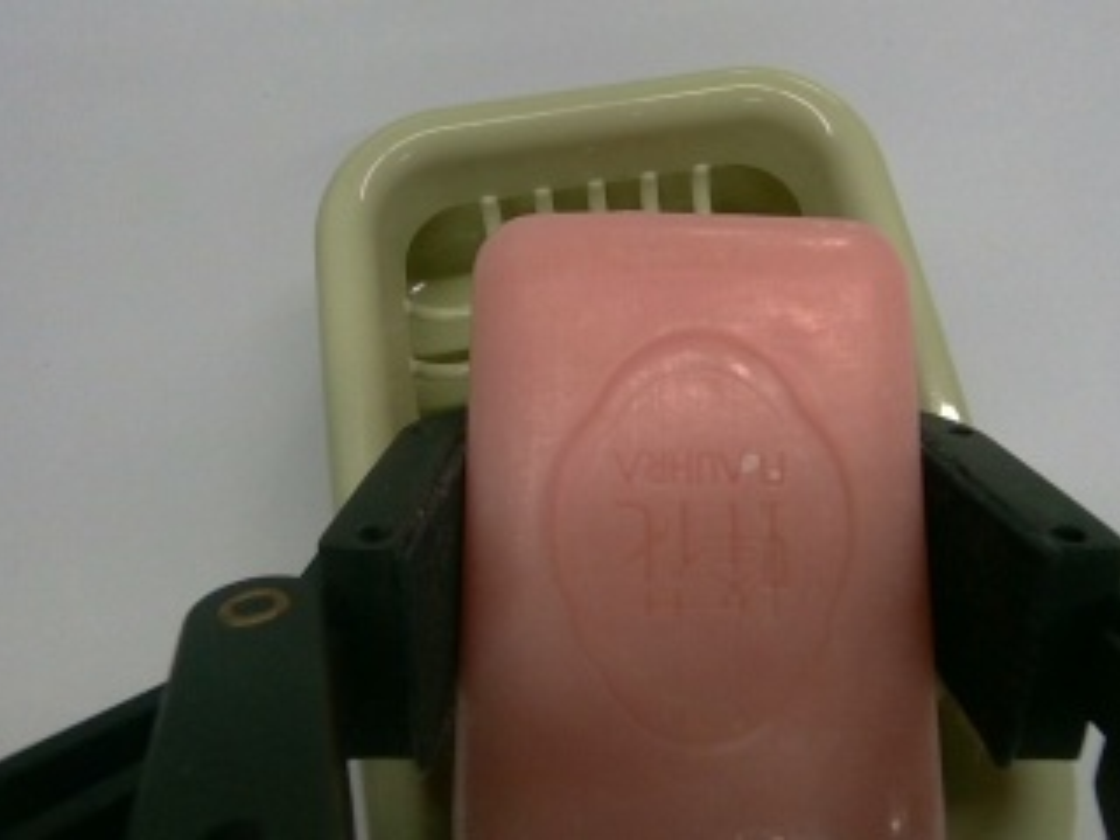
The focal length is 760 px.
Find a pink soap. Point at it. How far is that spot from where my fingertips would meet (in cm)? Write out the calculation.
Where the fingertips would meet: pixel (667, 470), depth ≈ 11.4 cm
Pink soap: pixel (698, 684), depth ≈ 7.5 cm
Forward = object depth − fingertip depth = 7.5 − 11.4 = -3.9 cm
Right of the fingertips ≈ 0.0 cm
Down from the fingertips ≈ 1.9 cm
Distance = √(forward² + right² + down²) = √((-3.9)² + 0.0² + 1.9²) = 4.3 cm
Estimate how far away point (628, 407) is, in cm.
7.9
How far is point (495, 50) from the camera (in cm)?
15.5
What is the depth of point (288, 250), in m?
0.143
